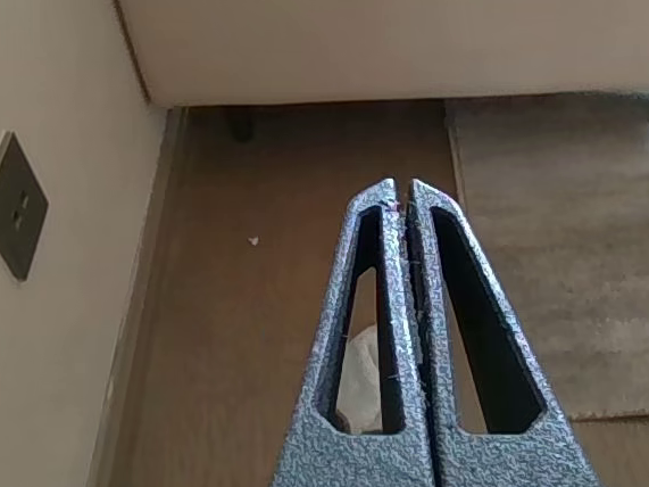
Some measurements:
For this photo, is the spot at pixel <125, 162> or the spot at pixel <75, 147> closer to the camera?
Going with the spot at pixel <75, 147>.
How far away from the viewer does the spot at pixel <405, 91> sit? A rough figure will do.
The spot at pixel <405, 91> sits about 95 centimeters away.
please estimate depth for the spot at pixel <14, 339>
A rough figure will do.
57 centimeters or so.
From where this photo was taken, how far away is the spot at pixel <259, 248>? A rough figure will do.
Approximately 100 centimeters.
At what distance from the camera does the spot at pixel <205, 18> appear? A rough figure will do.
Close to 87 centimeters.
